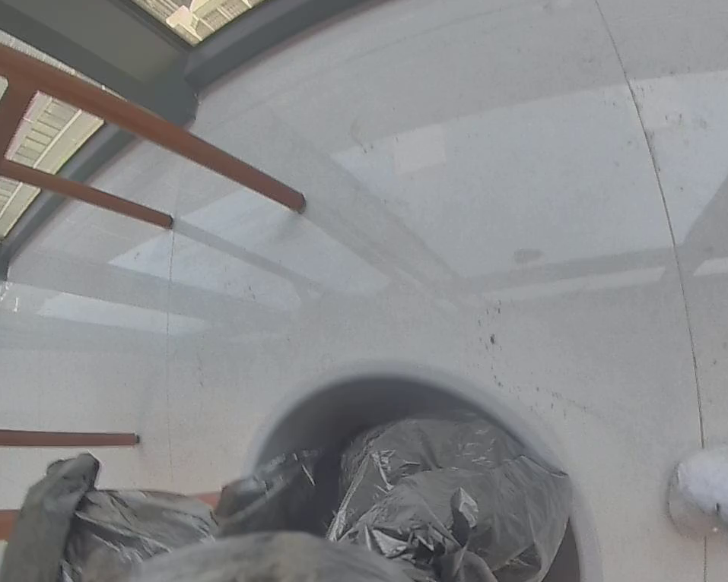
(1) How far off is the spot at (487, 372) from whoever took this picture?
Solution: 39.9 centimetres or so.
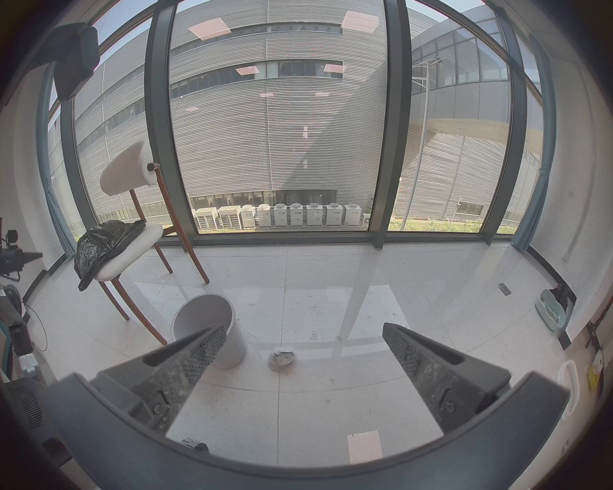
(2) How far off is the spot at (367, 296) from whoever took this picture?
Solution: 81.4 centimetres or so.
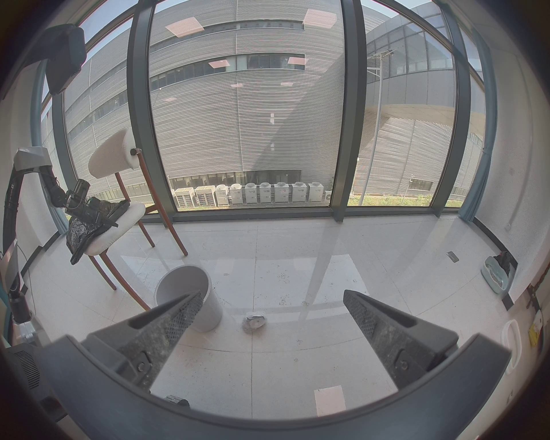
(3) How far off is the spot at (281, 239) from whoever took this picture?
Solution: 99.3 centimetres or so.
